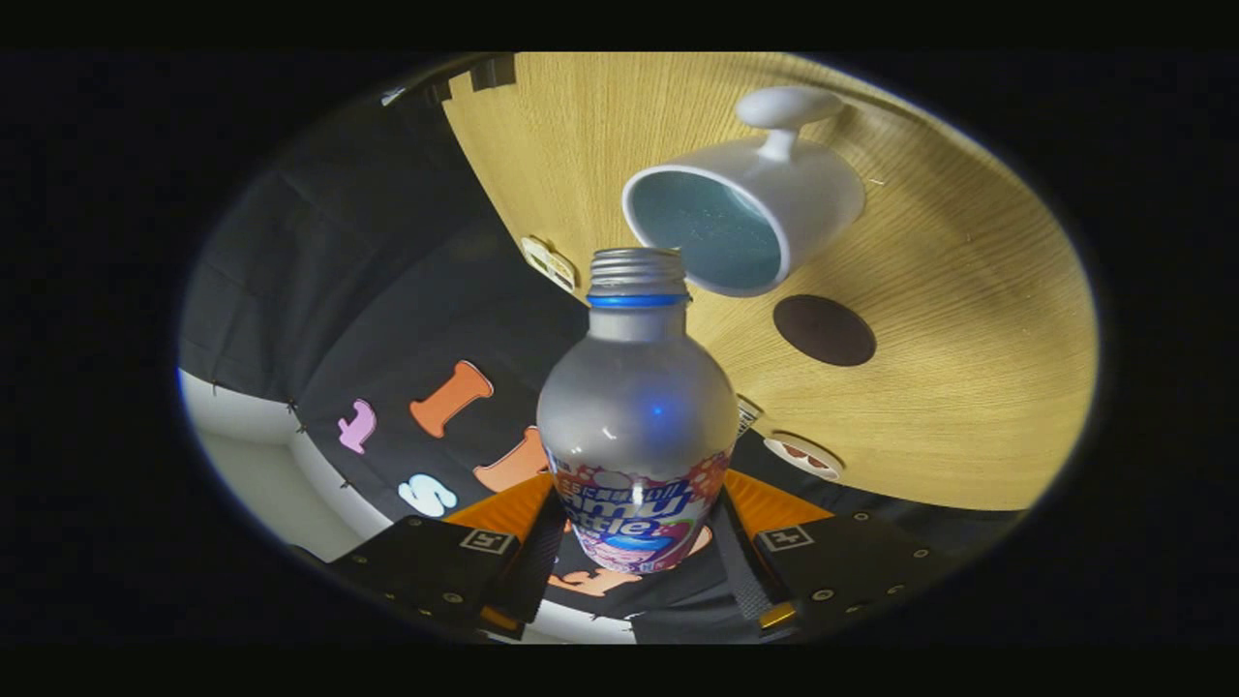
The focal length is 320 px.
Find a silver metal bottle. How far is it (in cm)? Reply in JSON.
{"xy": [639, 419], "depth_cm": 8.0}
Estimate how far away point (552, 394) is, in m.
0.091
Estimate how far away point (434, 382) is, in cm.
60.2
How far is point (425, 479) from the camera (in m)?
0.581
